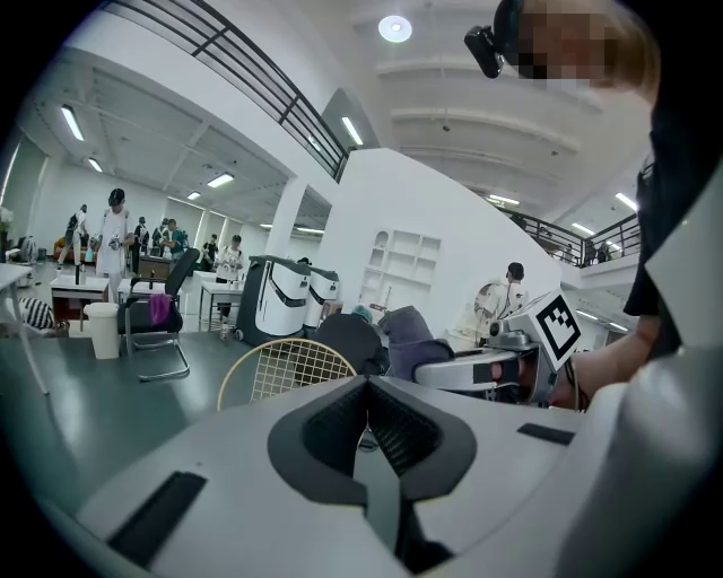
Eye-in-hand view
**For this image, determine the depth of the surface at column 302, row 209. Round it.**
The camera is 4.2m from the surface at column 302, row 209.

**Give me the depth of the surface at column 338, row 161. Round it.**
3.1m or so.

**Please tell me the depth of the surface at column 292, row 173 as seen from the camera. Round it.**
The depth is 2.2m.

